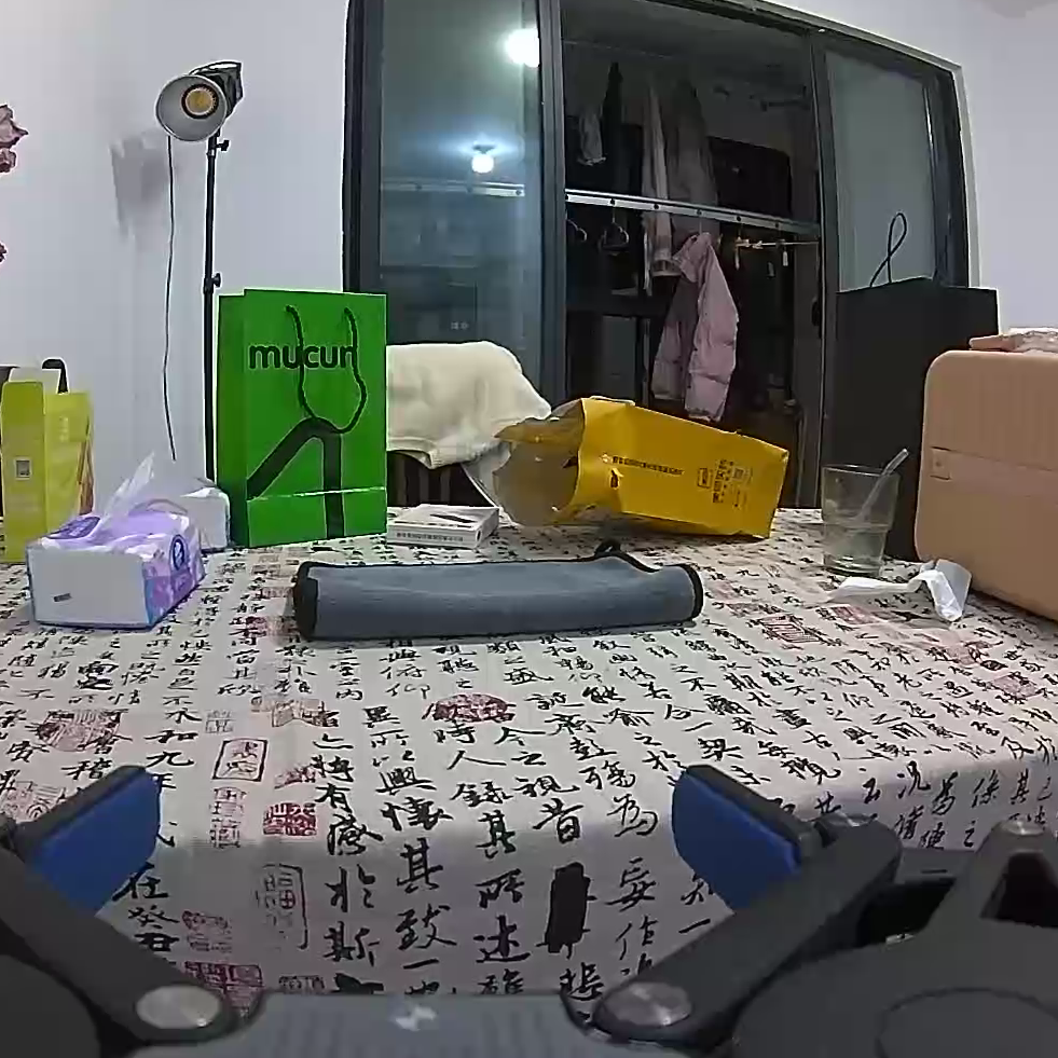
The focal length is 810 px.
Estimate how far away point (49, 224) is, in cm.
141.0
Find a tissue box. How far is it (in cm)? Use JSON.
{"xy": [100, 573], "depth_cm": 54.5}
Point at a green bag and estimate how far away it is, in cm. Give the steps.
Position in the image: (299, 359)
Opposite edges: (216, 418), (385, 417)
Size in the image = sqrt((385 - 216)**2 + (418 - 417)**2) = 169 px
Real size ~ 18.7 cm
Distance = focal length * real size / size in the image = 810 * 18.7 / 169 = 89.6 cm
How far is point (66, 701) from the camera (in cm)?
43.1
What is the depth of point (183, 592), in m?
0.618
